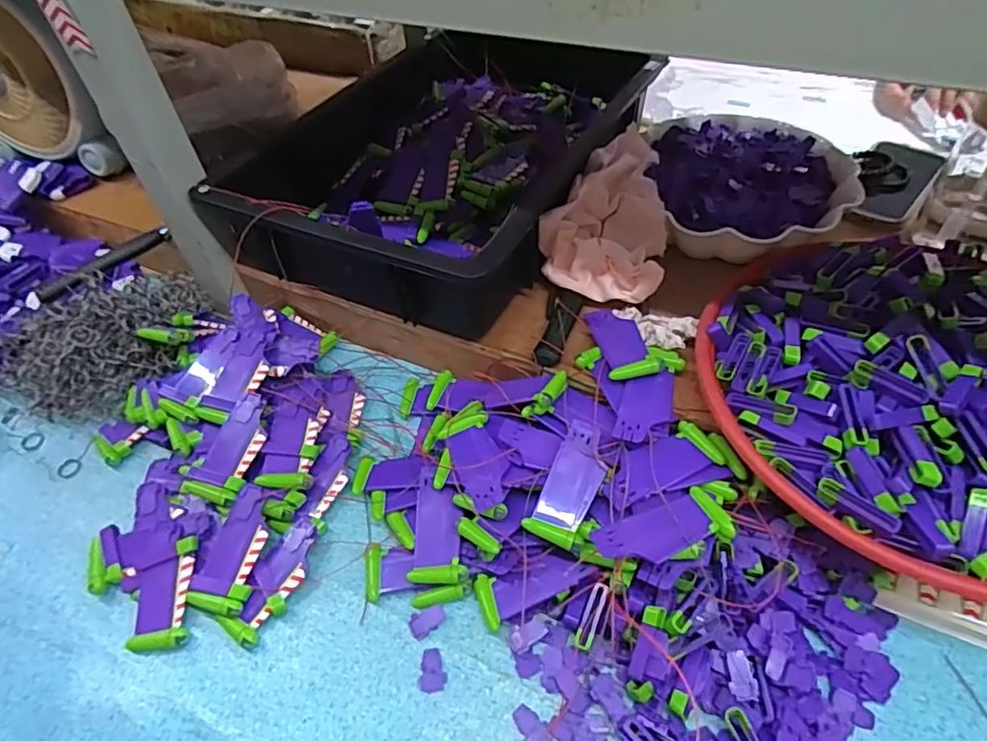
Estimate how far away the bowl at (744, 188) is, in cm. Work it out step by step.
Endpoints: (657, 188), (864, 188)
Real size: about 20.3 cm
Size in the image = 864 - 657 = 207 px
Focal length: about 580 px
Depth = focal length * real size / size in the image = 580 * 20.3 / 207 = 56.9 cm
